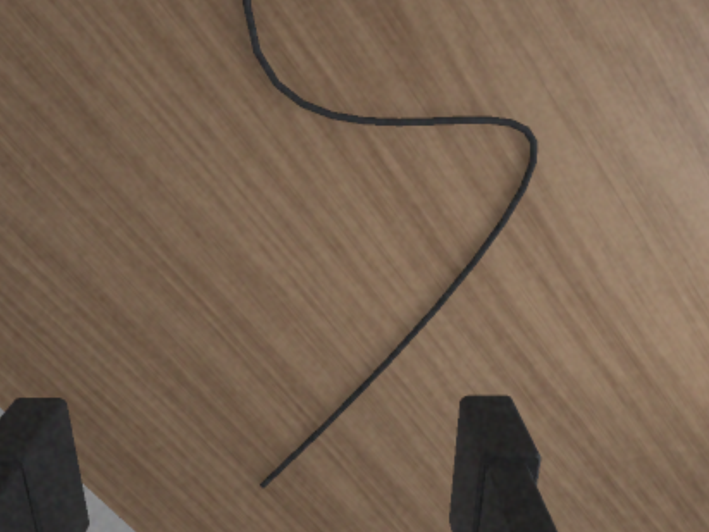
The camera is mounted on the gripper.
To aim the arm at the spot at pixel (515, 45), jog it 11.9 cm right and 5.6 cm up.
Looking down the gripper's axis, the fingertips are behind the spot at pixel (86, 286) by 29.8 cm.
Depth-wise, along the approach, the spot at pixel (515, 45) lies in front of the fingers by 29.7 cm.
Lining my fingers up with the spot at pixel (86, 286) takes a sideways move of 14.9 cm left.
